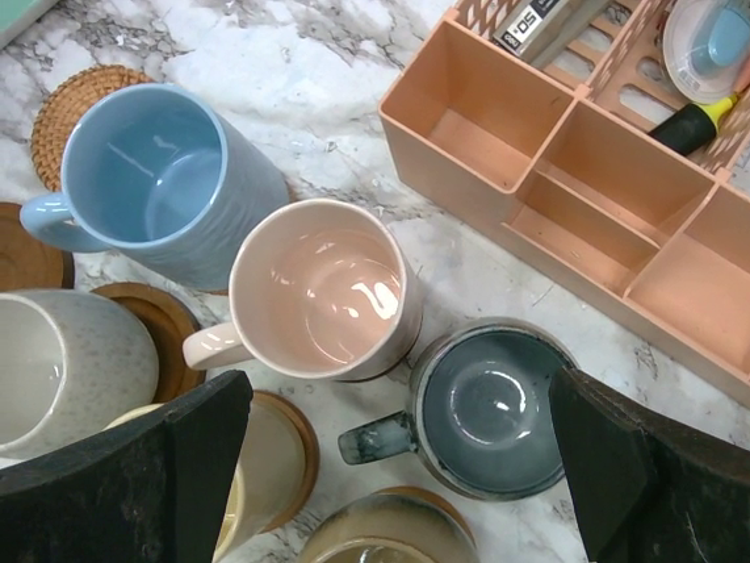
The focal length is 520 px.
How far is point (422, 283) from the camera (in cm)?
34.1
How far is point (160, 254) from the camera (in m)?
0.265
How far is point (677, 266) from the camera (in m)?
0.305
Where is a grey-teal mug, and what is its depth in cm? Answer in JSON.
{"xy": [474, 418], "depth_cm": 31.0}
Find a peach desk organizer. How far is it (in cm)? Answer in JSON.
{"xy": [460, 122], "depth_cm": 35.0}
